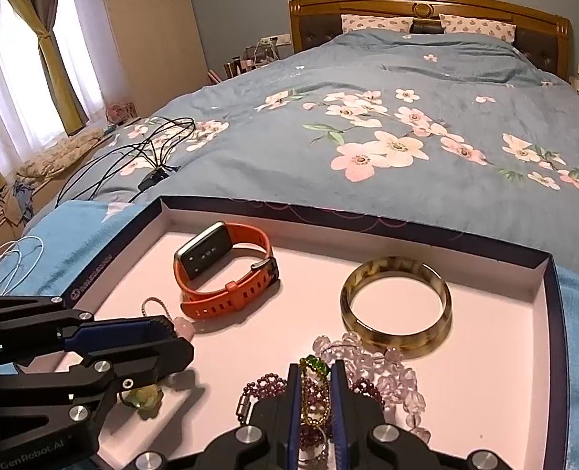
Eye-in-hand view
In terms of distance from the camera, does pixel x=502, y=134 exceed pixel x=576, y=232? yes
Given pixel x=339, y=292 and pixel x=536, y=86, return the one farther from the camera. pixel x=536, y=86
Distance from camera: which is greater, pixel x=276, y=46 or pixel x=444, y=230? pixel x=276, y=46
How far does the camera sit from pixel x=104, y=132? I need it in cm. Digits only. 205.9
